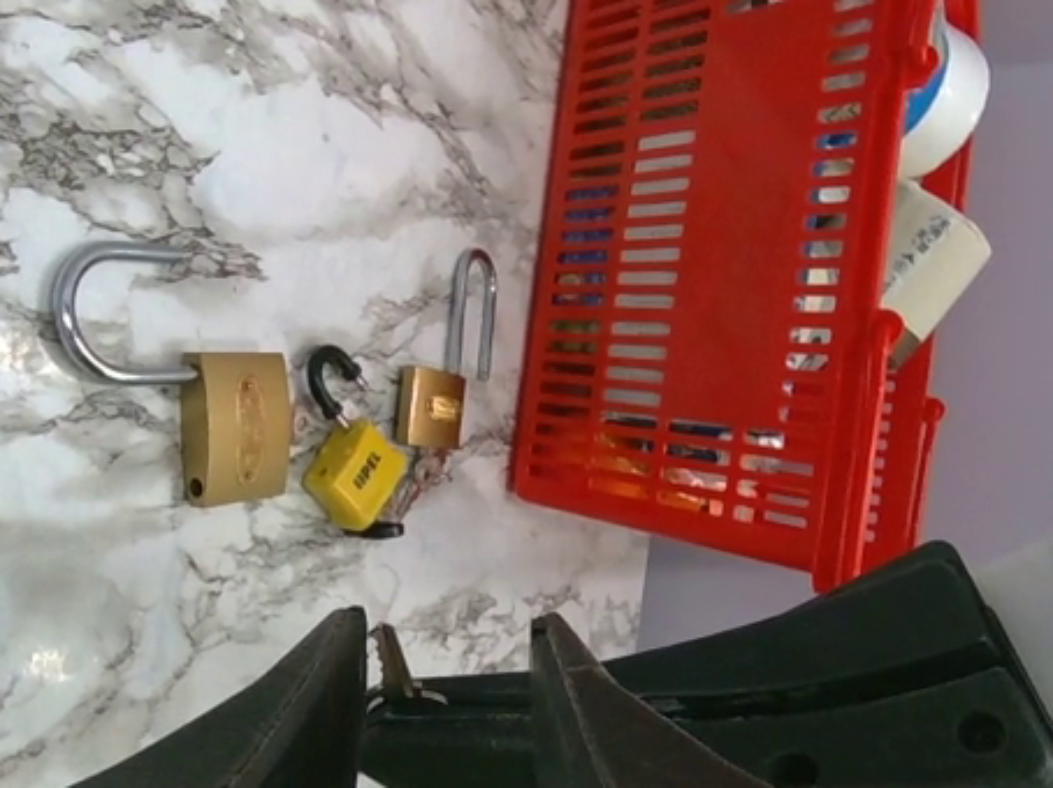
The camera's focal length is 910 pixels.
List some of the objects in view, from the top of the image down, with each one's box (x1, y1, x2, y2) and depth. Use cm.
1. white tape roll: [898, 25, 990, 178], 63.2 cm
2. white box: [881, 181, 990, 366], 65.7 cm
3. brass padlock: [51, 241, 292, 508], 39.4 cm
4. brass padlock: [394, 248, 496, 450], 52.6 cm
5. yellow padlock: [304, 345, 408, 533], 45.6 cm

